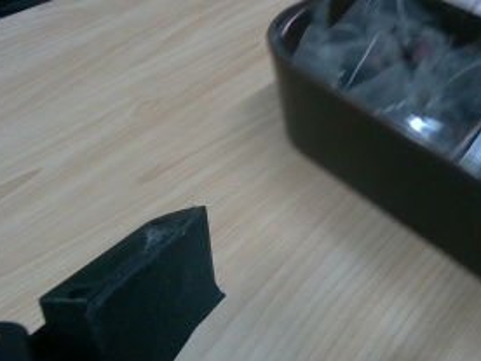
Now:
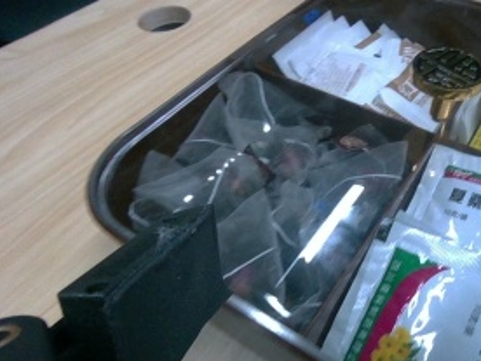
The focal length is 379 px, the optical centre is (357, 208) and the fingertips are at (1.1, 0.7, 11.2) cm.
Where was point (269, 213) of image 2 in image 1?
[406, 82]
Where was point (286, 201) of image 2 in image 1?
[419, 77]
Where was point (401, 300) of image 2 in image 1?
out of view
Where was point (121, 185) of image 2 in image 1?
[290, 39]
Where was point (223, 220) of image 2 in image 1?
[369, 79]
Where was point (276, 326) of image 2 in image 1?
[419, 142]
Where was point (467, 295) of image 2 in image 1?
out of view
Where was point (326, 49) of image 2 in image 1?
out of view
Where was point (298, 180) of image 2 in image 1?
[428, 66]
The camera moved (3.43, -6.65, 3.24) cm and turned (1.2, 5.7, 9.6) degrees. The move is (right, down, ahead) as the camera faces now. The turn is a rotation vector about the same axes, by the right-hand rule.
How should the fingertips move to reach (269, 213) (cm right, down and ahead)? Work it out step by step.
Match in image 1: (406, 82)
Lens distortion: small
With the camera's turn undone = (406, 82) rotated by (-1.2, -5.7, -9.6) degrees = (347, 88)
Parallax in y = 88 - 213 = -125 px
Pixels from centre = 88 - 208 = -120 px
Depth = (focal length · move down - pixels from centre · move ahead) / parallax = (379 · (-6.65) - (-120) · 3.24) / (-125) = (-2520.35 - (-388.8)) / (-125) = -2131.55 / (-125) = 17.1 cm
Right of the camera = (x - centre x) · depth / focal length = (269 - 357) · 17.1 / 379 = -4.0 cm
Down from the camera = (y - centre y) · depth / focal length = (213 - 208) · 17.1 / 379 = 0.2 cm
Offset = (right, down, depth) - fingertips = (-4.0, 0.2, 17.1) - (1.1, 0.7, 11.2) = (-5.1, -0.5, 5.9) cm
Between the fingers? no
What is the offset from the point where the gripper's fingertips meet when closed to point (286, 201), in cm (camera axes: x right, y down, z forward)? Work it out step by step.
Match in image 1: (419, 77)
Lens distortion: small
With the camera's turn undone = (419, 77) rotated by (-1.2, -5.7, -9.6) degrees = (359, 82)
Parallax in y = 82 - 201 = -119 px
Pixels from centre = 82 - 208 = -126 px
Depth = (focal length · move down - pixels from centre · move ahead) / parallax = (379 · (-6.65) - (-126) · 3.24) / (-119) = (-2520.35 - (-408.24)) / (-119) = -2112.11 / (-119) = 17.7 cm
Right of the camera = (x - centre x) · depth / focal length = (286 - 357) · 17.7 / 379 = -3.3 cm
Down from the camera = (y - centre y) · depth / focal length = (201 - 208) · 17.7 / 379 = -0.3 cm
Offset = (right, down, depth) - fingertips = (-3.3, -0.3, 17.7) - (1.1, 0.7, 11.2) = (-4.4, -1.0, 6.5) cm
Between the fingers? no
